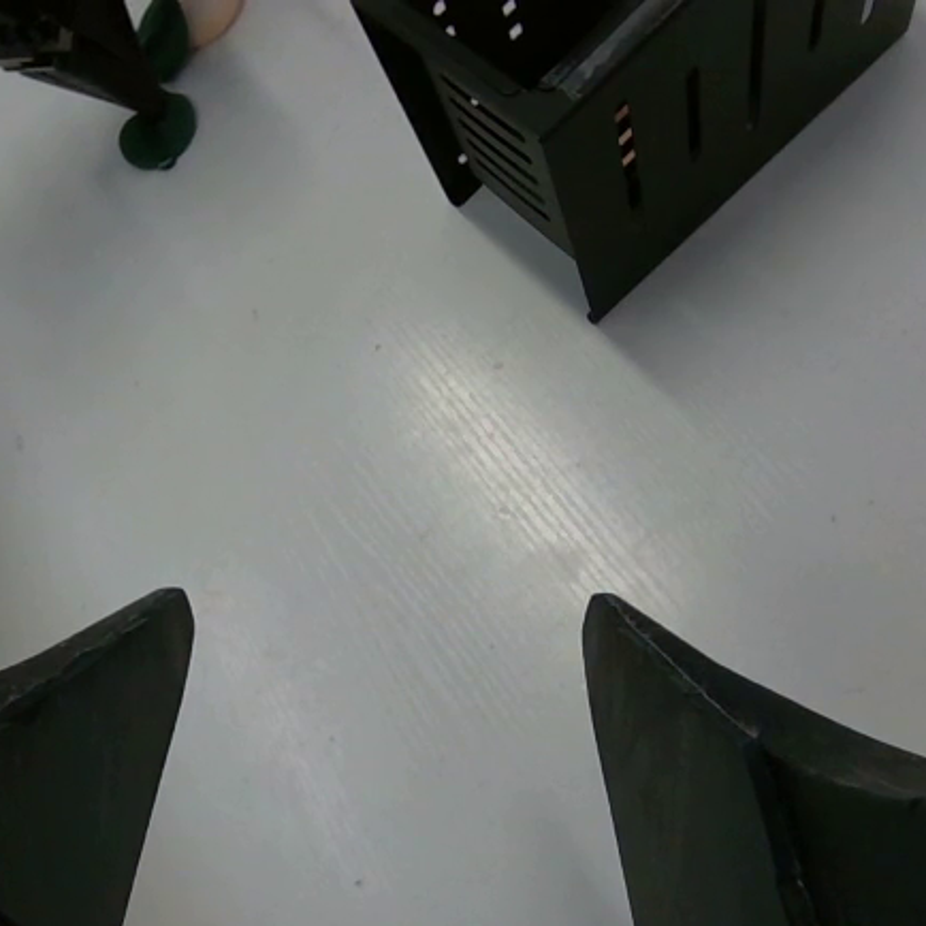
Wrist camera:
For alignment with the black slotted organizer box near (613, 118), would you move the gripper left or right?

Right.

What is the projected distance from the fingertips to the black slotted organizer box near (613, 118) along the approach direction? I need it in centimeters.

19.7 cm.

